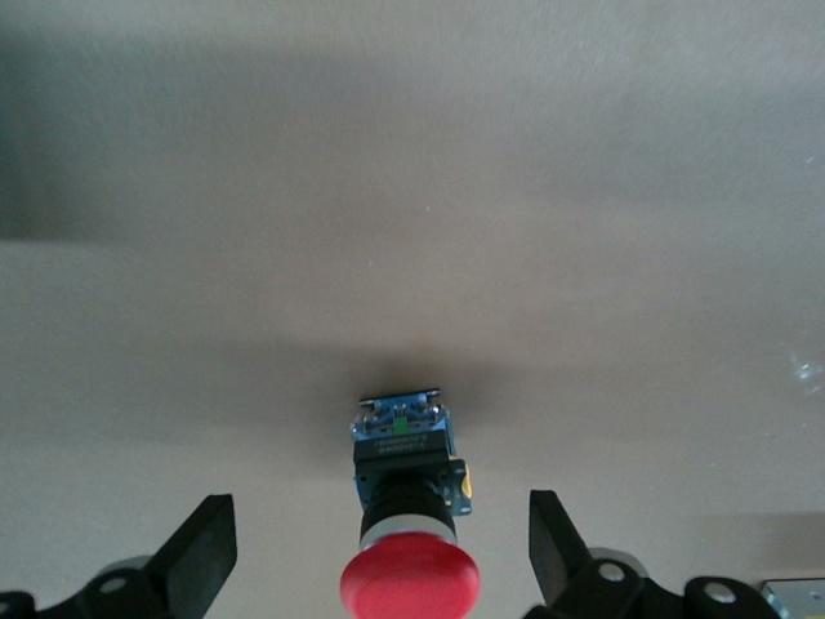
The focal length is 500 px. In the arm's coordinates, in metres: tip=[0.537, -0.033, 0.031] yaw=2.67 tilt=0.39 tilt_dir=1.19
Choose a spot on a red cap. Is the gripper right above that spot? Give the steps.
Red cap: at (414, 574)
Where the gripper would land: (385, 504)
Gap right in the image: about 0.008 m
Gap up in the image: about 0.010 m, ignoring height (the point only appears below the landing spot because of the viewpoint)
Image right, in the arm's axes = (cos(yaw), sin(yaw)) = (cos(2.67), sin(2.67)) = (-0.891, 0.454)
Image up, in the arm's axes = (-sin(yaw), cos(yaw)) = (-0.454, -0.891)
Move = gap right * image right + gap up * image up = 0.008 * (-0.891, 0.454) + 0.010 * (-0.454, -0.891) = (-0.012, -0.005) m
New position = tip + move = (0.537, -0.033) + (-0.012, -0.005) = (0.525, -0.038) m
Length of the move = sqrt((-0.012)^2 + (-0.005)^2) = 0.013 m
Lined up (within 0.02 m)? 0.013 < 0.02, so yes
